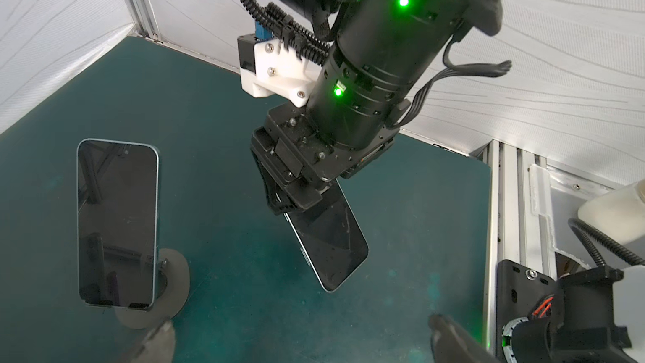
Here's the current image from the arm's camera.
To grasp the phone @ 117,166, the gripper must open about 7.0 cm.
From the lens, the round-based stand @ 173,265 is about 34.2 cm away.
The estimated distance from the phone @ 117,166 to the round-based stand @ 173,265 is 14.6 cm.
